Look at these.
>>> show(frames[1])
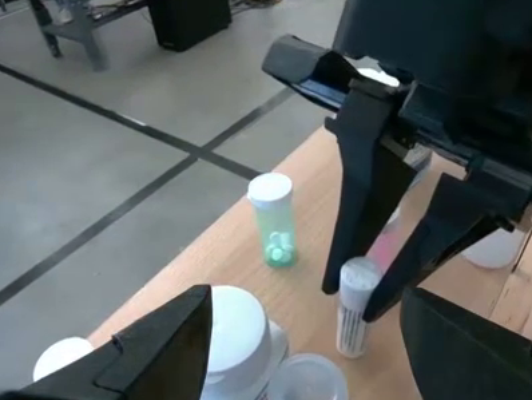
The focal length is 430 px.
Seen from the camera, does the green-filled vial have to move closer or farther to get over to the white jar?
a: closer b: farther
a

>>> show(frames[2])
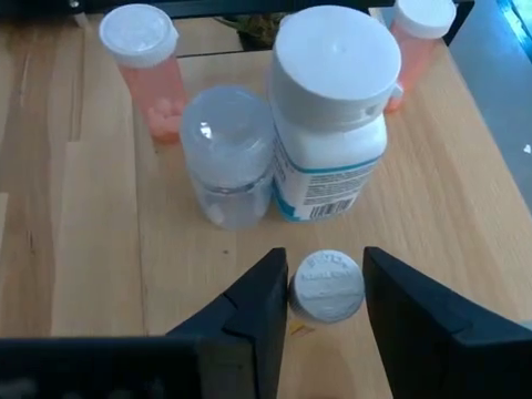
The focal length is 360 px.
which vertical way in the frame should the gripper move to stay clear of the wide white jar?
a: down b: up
a

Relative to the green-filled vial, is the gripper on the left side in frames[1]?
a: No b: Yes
a

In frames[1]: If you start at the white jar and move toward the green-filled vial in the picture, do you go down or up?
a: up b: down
a

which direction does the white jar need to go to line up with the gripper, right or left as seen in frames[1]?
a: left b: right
b

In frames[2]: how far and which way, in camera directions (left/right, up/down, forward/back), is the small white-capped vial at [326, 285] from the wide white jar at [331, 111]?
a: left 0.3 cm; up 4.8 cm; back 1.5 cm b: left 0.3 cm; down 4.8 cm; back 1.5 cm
b

